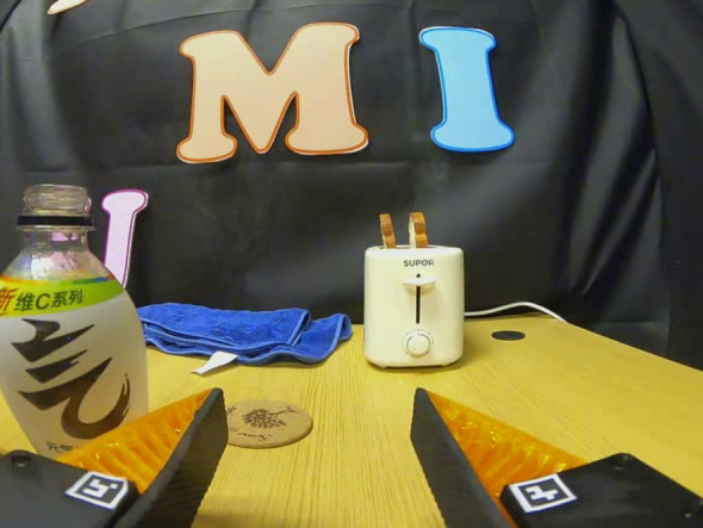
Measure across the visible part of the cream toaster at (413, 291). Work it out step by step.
True size ~ 9.8 cm
Edges: (364, 291), (465, 291)
Size in the image = 465 - 364 = 101 px
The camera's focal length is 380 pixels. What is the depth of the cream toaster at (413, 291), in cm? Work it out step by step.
Distance from the camera = focal length * true size / size in the image = 380 * 9.8 / 101 = 36.9 cm
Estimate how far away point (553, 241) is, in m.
0.544
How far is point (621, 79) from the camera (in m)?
0.489
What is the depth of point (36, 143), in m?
0.634
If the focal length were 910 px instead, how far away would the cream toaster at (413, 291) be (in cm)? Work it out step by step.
Distance from the camera = focal length * true size / size in the image = 910 * 9.8 / 101 = 88.3 cm
